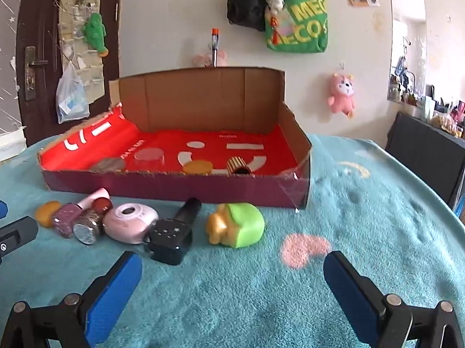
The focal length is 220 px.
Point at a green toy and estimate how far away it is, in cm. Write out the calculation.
Position in the image: (236, 225)
Edge pixels: (206, 225), (264, 225)
Apparent size = 264 − 206 = 58 px
Real size ≈ 4.8 cm
Distance from the camera = focal length × real size / apparent size = 220 × 4.8 / 58 = 18.2 cm
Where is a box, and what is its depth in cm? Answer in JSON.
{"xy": [212, 116], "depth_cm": 43.6}
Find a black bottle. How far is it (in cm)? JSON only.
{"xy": [168, 241], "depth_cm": 16.3}
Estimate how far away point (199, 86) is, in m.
0.405
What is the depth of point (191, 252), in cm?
17.8
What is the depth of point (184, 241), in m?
0.168
